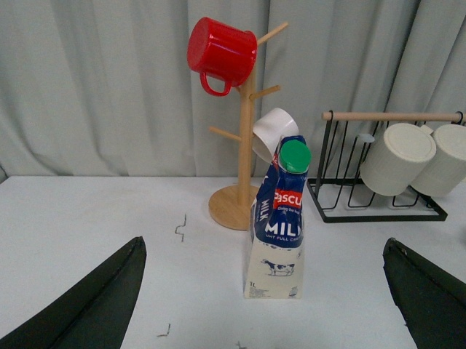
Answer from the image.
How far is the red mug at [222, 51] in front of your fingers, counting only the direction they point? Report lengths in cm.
Approx. 31 centimetres.
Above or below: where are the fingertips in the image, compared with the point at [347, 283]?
The fingertips appear above the point at [347, 283] in the image.
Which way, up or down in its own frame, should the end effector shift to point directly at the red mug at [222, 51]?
Go up.
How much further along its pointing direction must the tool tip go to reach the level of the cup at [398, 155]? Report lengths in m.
The cup at [398, 155] is 0.30 metres ahead.
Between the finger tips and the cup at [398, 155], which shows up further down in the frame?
The finger tips are further down in the frame.
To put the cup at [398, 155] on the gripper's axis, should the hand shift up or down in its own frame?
Shift down.
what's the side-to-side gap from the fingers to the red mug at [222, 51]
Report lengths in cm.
Close to 2 centimetres left.
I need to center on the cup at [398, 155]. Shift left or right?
Going by the photo, right.
